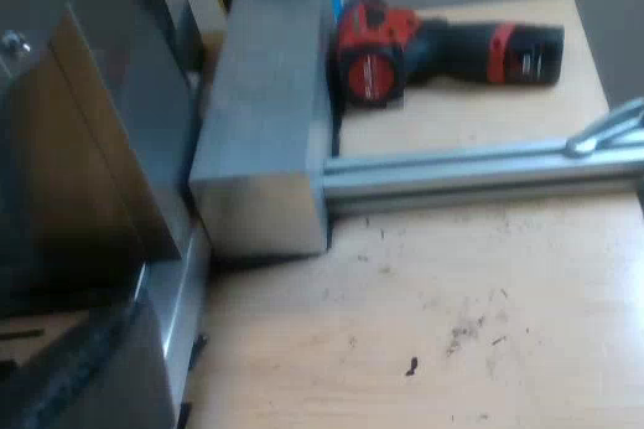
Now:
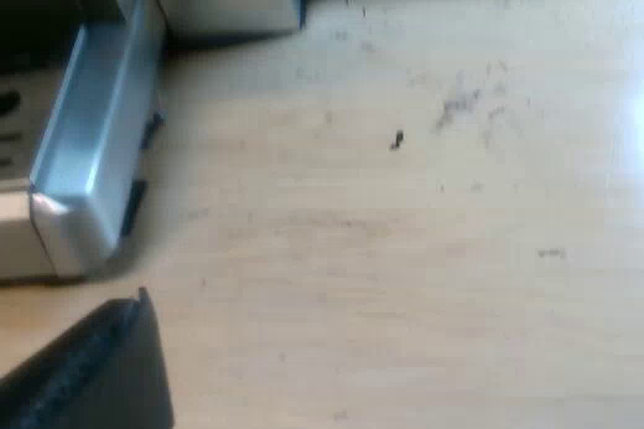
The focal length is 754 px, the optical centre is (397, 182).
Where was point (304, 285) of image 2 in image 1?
out of view
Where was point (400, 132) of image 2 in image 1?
[415, 358]
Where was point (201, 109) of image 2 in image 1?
[238, 329]
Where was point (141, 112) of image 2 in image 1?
[191, 335]
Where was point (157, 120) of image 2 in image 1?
[201, 341]
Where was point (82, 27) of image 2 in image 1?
[144, 266]
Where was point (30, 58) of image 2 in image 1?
[96, 297]
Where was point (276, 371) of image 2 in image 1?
out of view
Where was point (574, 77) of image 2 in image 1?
[567, 307]
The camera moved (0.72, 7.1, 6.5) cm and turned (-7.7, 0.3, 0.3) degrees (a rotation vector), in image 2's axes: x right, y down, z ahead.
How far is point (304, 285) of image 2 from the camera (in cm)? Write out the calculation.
Same point in image 1: out of view, so can't triangulate
Depth by eye ≈ 35.3 cm
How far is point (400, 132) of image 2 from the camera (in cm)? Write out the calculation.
Same point in image 1: (415, 358)
Lens distortion: small
Corrected for the turn = (415, 358) rotated by (7.7, -0.3, -0.3) degrees = (411, 254)
Shift in y = 254 - 132 = 122 px
Pixels from centre = 254 - 182 = 72 px
Depth = (focal length · move down - pixels from centre · move ahead) / shift = (754 · 7.1 - 72 · 6.5) / 122 = (5353.4 - 468) / 122 = 4885.4 / 122 = 40.0 cm
